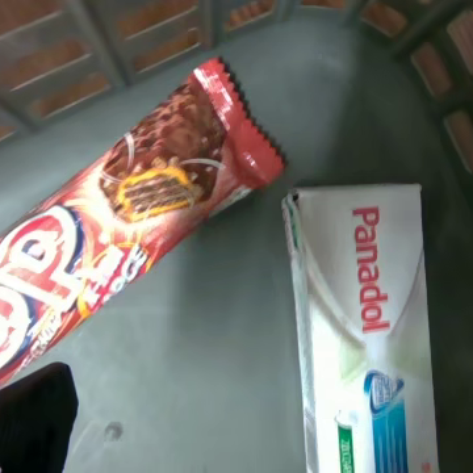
the white box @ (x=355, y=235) horizontal offset from tool tip: Right: 31 mm.
up-down alignment to the white box, tool frame: Up: 1 mm.
forward distance from fingertips along the approach axis to the white box: 76 mm.
